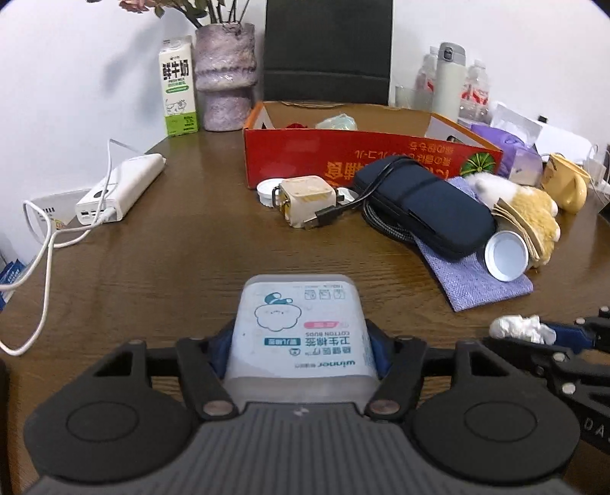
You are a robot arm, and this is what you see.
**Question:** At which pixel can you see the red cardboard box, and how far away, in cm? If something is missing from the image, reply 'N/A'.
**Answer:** (343, 160), 29.4 cm

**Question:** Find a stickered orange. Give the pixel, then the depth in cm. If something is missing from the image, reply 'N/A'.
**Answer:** N/A

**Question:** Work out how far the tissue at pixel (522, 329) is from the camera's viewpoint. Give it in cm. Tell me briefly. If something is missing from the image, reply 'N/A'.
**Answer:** Close to 12.6 cm.

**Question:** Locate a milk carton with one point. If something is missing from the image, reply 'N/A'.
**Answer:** (177, 88)

